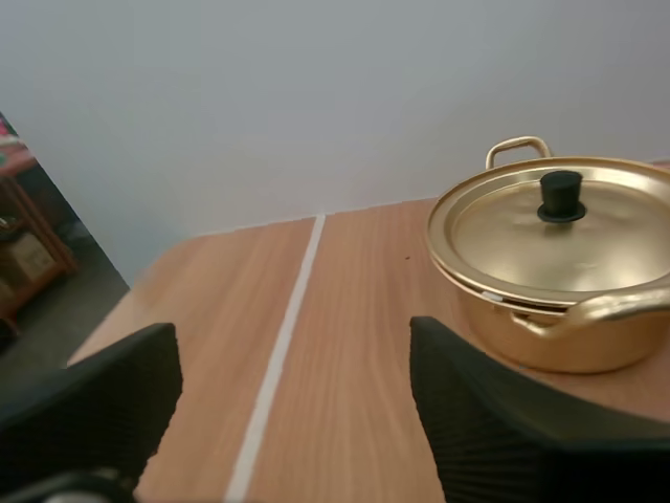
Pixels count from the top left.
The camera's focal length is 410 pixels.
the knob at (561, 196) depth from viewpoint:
10 in
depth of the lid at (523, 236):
10 in
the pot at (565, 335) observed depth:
8 in
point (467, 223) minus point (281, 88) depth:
-6 in
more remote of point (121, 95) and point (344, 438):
point (121, 95)
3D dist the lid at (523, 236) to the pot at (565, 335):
3 in
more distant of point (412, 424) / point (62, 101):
point (62, 101)
